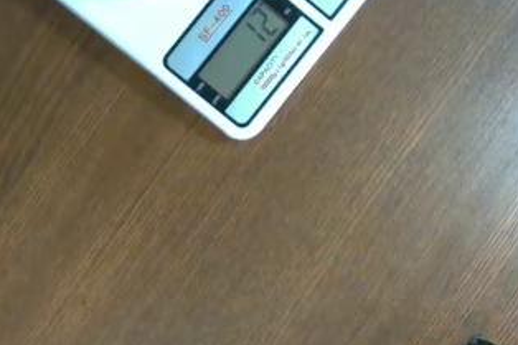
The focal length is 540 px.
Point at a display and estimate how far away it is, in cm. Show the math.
Pixel: (251, 40)
Edges: (213, 87), (274, 11)
Size in the image = √((274 - 213)² + (87 - 11)²) = 97 px
Real size ≈ 5.1 cm
Distance = focal length · real size / size in the image = 540 · 5.1 / 97 = 28.4 cm
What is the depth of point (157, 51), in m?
0.28
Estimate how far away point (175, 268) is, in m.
0.29
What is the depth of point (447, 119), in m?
0.29
